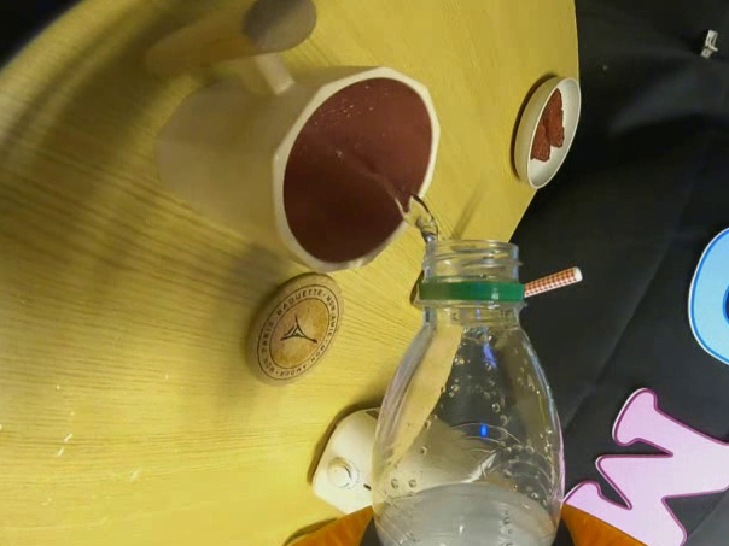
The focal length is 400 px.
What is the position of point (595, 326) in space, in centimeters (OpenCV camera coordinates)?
(37.9, 9.2, 56.9)

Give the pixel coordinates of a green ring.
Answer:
[470,288]

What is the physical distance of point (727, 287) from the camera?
0.468m

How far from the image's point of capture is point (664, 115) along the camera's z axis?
0.616m

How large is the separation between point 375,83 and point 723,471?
770 millimetres

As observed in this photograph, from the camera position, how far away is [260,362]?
262 mm

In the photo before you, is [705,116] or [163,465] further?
[705,116]

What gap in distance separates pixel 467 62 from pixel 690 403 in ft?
2.139

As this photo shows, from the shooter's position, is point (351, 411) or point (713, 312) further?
point (713, 312)

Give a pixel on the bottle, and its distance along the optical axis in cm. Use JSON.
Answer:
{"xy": [467, 461], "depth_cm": 8.6}

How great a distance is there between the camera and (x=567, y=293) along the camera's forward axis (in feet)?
2.000

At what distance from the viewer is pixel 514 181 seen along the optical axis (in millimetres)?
548

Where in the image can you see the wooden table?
(87, 375)

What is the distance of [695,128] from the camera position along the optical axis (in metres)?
0.574

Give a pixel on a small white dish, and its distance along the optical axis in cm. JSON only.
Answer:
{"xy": [547, 131], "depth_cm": 50.0}

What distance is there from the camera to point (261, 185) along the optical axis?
0.352 feet

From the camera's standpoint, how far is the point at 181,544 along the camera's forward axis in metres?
0.231

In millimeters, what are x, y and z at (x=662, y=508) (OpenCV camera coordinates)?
(478, 442, 403)

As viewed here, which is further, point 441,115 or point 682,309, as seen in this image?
point 682,309

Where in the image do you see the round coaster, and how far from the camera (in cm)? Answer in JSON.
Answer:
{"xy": [295, 329], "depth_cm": 28.5}

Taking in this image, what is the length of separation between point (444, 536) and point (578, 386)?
58.9 cm

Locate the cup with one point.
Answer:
[315,165]

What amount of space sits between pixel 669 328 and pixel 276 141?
67.0 centimetres
